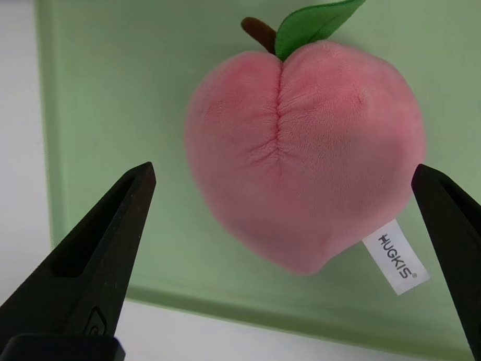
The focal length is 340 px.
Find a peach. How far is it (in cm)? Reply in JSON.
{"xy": [302, 157], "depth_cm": 14.9}
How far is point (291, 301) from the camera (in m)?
0.252
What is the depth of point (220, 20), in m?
0.227
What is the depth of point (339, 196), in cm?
15.2
